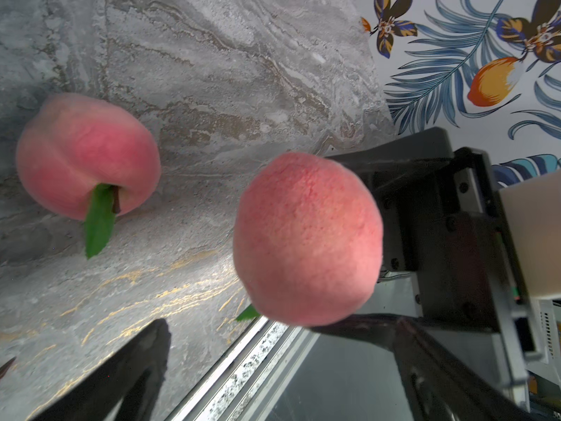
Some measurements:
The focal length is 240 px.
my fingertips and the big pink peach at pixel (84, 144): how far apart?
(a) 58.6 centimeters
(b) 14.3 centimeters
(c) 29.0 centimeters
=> b
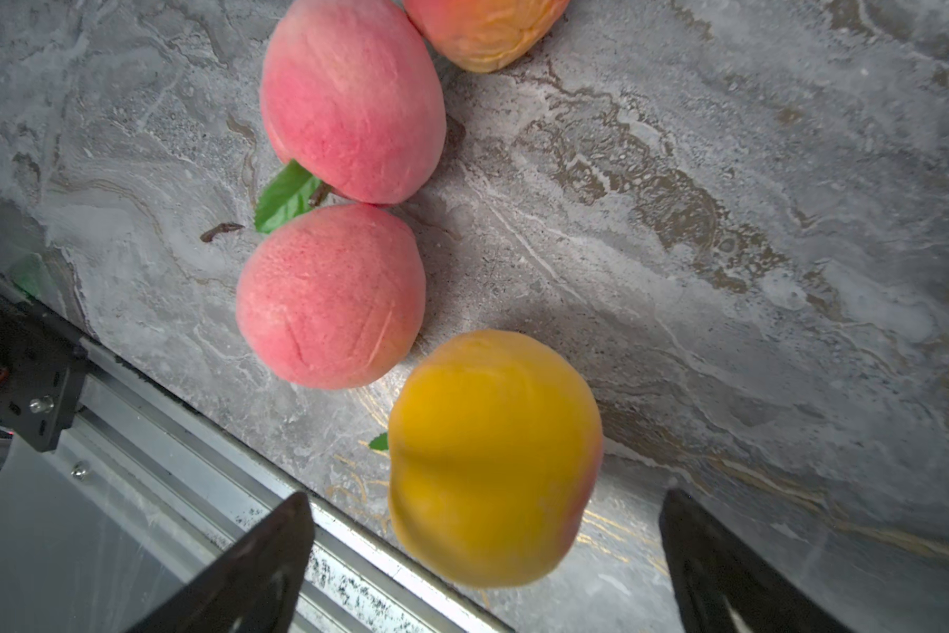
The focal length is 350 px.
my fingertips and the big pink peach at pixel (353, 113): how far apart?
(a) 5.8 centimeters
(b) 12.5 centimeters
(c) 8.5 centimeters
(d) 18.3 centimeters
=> b
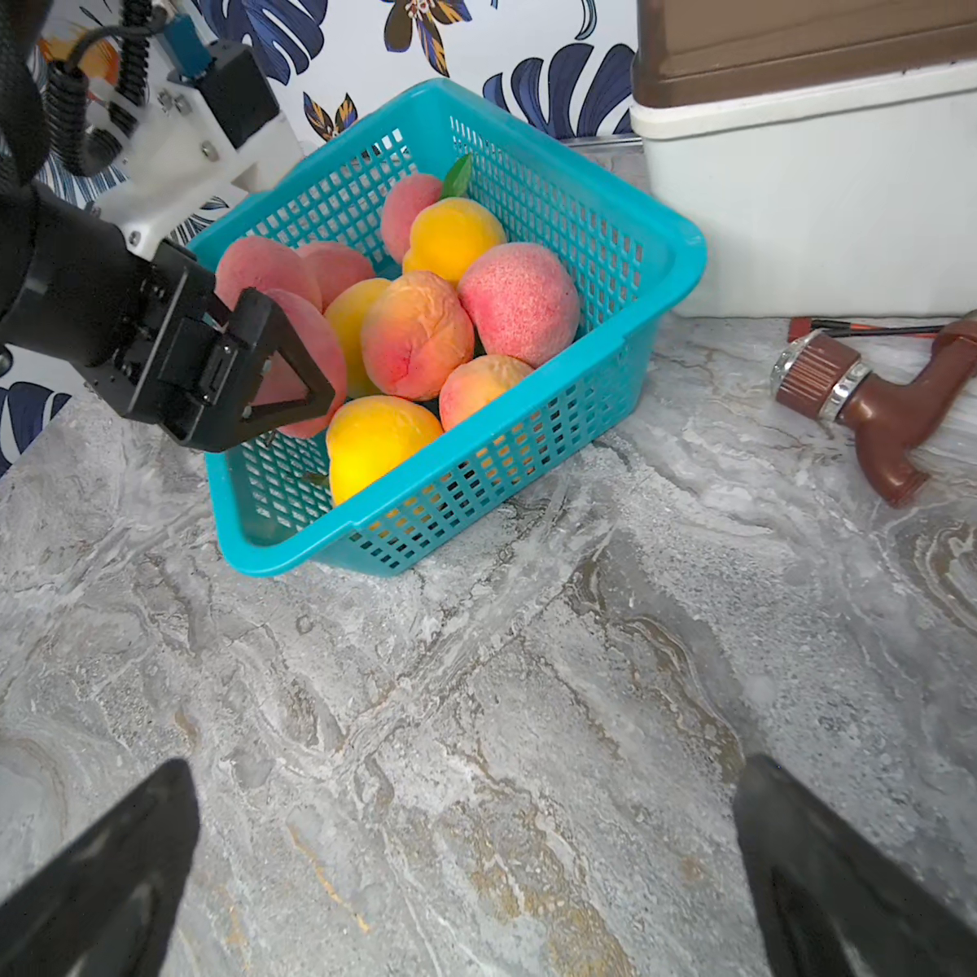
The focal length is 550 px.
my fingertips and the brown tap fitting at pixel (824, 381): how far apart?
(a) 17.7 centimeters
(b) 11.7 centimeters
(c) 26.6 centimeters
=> c
